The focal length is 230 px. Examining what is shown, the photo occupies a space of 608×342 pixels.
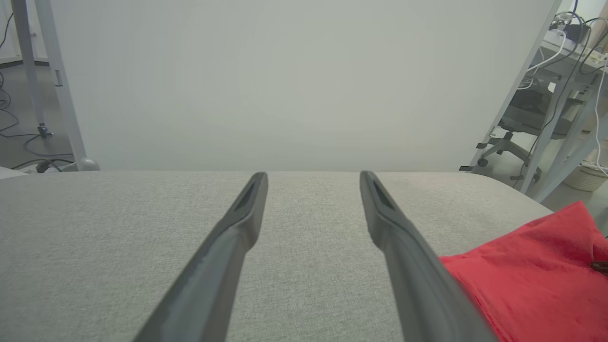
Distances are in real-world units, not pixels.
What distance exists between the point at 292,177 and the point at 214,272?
331mm

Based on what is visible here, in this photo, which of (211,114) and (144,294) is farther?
(211,114)

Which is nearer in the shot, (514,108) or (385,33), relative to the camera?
(385,33)

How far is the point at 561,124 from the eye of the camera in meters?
1.025

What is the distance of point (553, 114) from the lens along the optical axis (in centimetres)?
95.5

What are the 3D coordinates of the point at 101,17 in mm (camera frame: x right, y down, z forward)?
(-371, -270, 405)

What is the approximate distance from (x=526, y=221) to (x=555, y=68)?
87.8 cm

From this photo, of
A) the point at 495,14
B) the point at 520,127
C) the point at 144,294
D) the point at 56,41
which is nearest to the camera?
the point at 144,294

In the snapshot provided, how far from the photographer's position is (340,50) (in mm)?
511

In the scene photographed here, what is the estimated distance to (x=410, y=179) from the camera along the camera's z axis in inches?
18.47

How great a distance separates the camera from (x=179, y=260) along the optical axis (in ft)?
0.711

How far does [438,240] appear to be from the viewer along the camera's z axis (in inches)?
11.99

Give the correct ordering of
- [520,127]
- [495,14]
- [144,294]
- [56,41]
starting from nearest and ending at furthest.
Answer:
[144,294] < [56,41] < [495,14] < [520,127]

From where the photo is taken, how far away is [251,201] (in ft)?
0.294

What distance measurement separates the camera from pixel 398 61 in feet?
1.793

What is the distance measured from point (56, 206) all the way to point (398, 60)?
0.656m

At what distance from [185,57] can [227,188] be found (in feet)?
1.018

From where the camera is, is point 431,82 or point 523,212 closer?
point 523,212

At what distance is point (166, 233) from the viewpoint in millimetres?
240

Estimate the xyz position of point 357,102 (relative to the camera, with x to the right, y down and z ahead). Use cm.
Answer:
(13.5, -15.2, 57.9)

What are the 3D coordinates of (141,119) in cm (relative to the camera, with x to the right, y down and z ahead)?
(-35.9, -9.7, 50.5)

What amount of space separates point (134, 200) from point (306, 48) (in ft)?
1.391

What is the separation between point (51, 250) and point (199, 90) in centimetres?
38.2
